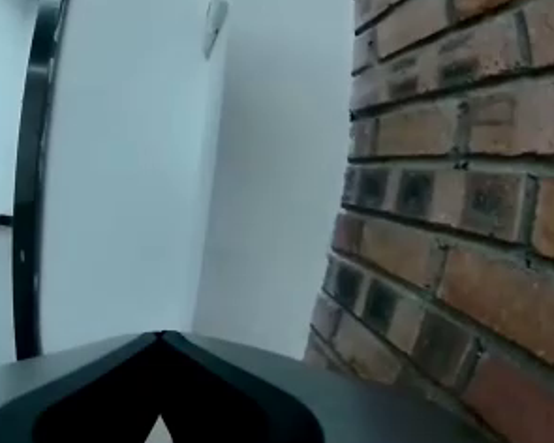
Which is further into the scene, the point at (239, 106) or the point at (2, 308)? Probably the point at (2, 308).
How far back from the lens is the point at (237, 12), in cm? 32.3 cm from the camera.
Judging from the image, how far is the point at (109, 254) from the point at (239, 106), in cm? It comes to 37.8 cm.
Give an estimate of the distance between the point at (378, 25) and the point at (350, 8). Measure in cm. About 7.8 cm, straight-line.
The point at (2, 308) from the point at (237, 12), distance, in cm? That's roughly 208.5 cm.
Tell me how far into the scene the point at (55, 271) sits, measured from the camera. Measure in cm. The depth is 45.1 cm.
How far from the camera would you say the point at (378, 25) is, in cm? I'd say 33.0 cm.
